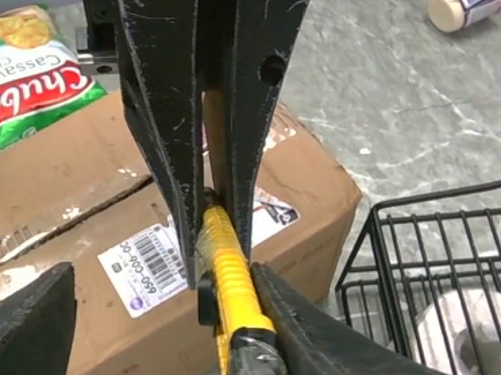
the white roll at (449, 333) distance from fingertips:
31.2 cm
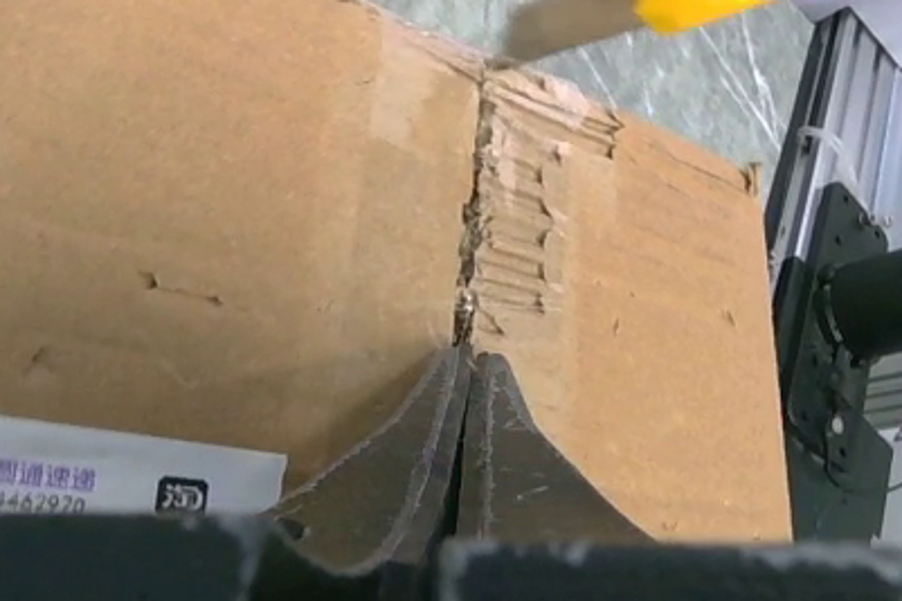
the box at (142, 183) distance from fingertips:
6.0 cm
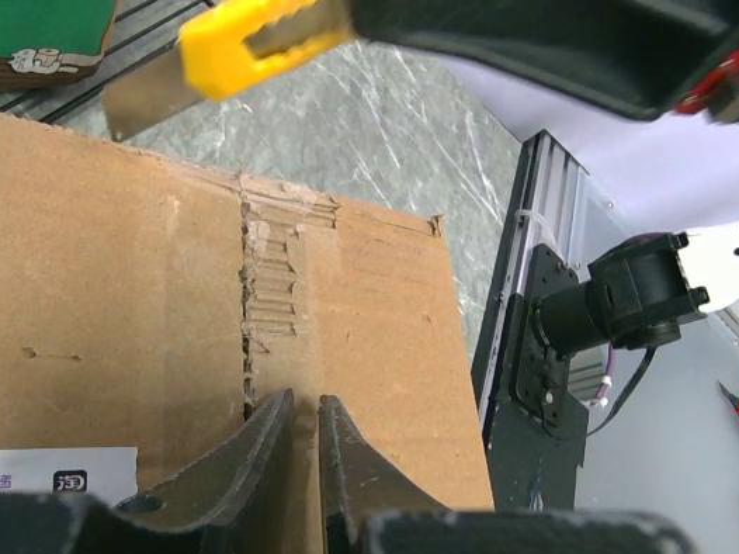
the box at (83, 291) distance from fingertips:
6.2 cm
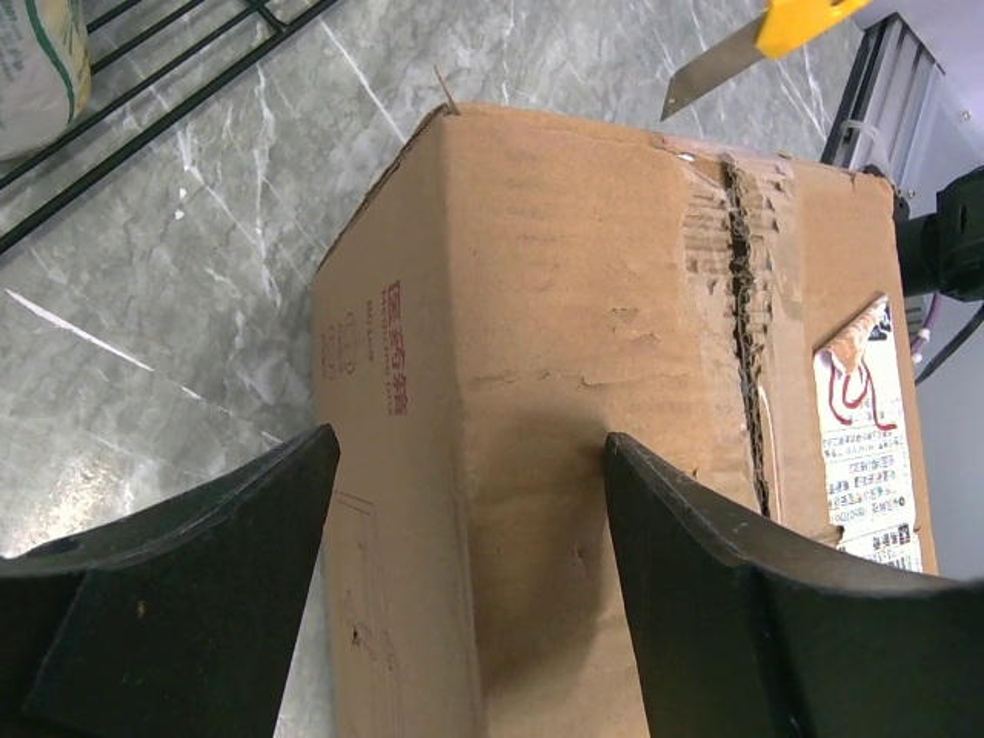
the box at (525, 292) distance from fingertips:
4.0 cm
